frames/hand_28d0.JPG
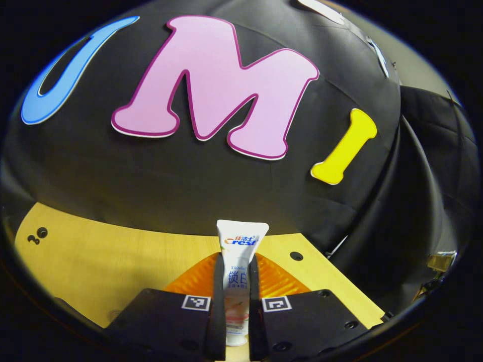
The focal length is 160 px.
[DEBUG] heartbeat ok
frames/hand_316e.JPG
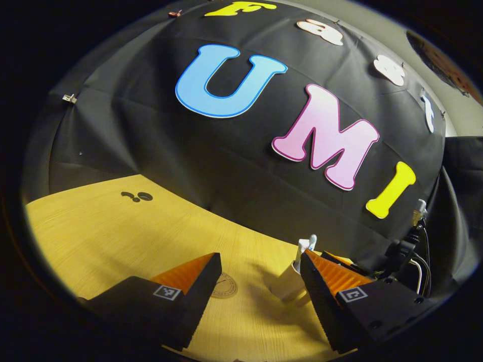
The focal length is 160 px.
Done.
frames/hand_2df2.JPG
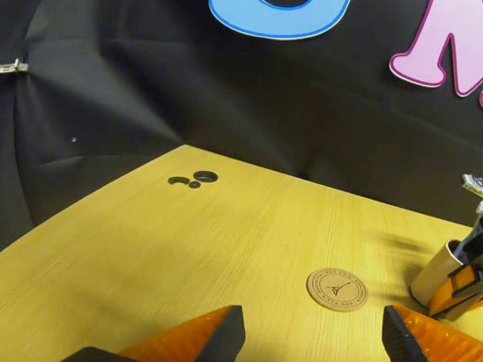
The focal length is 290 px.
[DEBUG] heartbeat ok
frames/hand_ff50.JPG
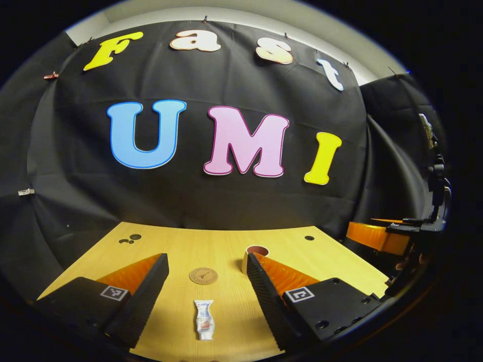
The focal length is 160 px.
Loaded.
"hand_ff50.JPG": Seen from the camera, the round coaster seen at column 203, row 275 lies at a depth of 0.406 m.
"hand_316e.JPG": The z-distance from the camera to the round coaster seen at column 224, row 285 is 0.253 m.
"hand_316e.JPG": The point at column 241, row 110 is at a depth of 0.438 m.
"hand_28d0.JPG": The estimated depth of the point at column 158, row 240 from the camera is 0.383 m.
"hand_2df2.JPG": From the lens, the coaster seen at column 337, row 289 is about 0.335 m away.
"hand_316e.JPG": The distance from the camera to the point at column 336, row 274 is 0.087 m.
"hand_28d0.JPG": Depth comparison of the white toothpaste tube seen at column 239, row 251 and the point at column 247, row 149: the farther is the point at column 247, row 149.
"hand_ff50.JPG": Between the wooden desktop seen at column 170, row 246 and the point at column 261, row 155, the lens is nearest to the wooden desktop seen at column 170, row 246.
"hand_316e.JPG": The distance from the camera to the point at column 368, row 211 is 0.516 m.
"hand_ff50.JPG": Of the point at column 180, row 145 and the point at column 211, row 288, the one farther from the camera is the point at column 180, row 145.
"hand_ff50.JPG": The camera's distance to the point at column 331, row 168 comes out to 0.778 m.
